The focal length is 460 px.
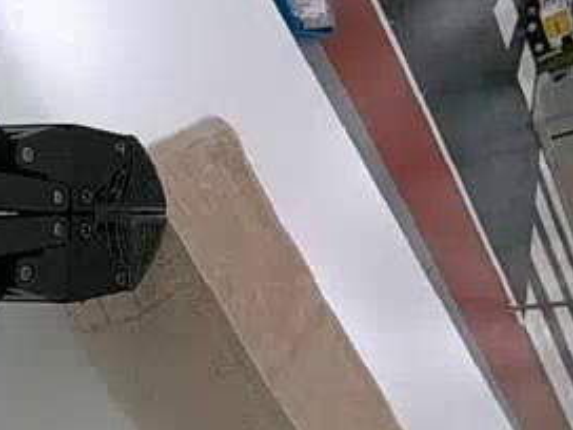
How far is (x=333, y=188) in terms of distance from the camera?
0.54 m

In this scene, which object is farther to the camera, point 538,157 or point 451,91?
point 538,157

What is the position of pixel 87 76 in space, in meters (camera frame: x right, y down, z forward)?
(-0.143, -0.100, 0.338)

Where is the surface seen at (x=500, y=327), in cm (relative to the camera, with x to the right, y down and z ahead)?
(156.7, 82.6, 323.1)

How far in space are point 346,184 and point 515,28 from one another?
25.036 feet

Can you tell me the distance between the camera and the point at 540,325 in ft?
13.22

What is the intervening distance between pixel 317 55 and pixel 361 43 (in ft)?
1.72

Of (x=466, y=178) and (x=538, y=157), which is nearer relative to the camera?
(x=466, y=178)

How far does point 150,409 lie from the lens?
0.985ft

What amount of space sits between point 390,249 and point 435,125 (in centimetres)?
278.0

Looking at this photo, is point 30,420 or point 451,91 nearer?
point 30,420

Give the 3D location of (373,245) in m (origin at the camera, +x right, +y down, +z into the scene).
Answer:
(0.113, 0.039, 0.580)

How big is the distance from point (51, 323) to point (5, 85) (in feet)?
0.49

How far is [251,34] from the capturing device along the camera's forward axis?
49.0 centimetres

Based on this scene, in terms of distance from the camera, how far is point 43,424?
10.49 inches

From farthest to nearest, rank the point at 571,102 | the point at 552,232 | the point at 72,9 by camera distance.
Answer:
the point at 571,102 > the point at 552,232 > the point at 72,9

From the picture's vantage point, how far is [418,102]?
119.04 inches

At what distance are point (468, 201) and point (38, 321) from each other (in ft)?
11.14

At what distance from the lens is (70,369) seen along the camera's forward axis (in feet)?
0.93

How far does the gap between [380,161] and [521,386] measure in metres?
2.22

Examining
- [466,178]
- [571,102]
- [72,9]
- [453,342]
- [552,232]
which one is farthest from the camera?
[571,102]

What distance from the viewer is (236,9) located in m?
0.48

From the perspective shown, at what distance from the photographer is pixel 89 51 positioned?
34.3cm
